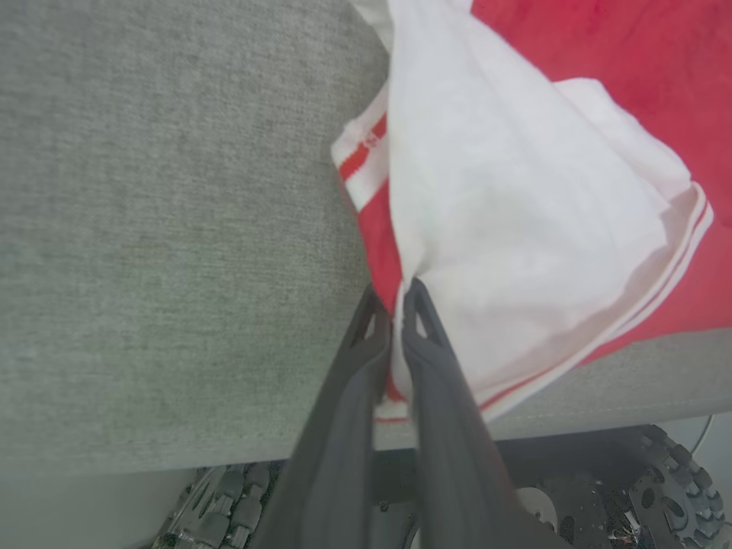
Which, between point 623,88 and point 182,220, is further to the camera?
point 623,88

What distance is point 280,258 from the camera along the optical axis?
13.0 centimetres

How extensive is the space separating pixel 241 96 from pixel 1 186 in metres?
0.07

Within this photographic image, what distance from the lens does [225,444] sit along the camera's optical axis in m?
0.14

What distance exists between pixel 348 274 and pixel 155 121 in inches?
2.92

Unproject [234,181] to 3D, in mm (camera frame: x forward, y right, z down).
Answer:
(120, -40, -29)

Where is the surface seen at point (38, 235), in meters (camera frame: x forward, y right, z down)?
(0.113, -0.092, -0.011)

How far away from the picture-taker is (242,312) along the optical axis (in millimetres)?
131

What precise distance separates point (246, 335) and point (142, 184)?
5.6 cm

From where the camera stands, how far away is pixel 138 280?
0.12 metres

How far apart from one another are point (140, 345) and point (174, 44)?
0.09 meters

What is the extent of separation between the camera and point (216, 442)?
0.14m

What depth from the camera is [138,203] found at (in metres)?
0.12

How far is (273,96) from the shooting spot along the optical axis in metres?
0.12

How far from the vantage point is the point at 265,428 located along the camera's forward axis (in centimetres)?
14.3

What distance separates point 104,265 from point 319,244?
0.208ft

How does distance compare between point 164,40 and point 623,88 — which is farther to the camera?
point 623,88

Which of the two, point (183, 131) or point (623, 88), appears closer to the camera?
point (183, 131)

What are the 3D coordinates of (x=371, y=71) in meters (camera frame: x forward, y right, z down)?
(0.126, 0.002, -0.069)

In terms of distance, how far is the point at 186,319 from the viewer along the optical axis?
12.6 centimetres
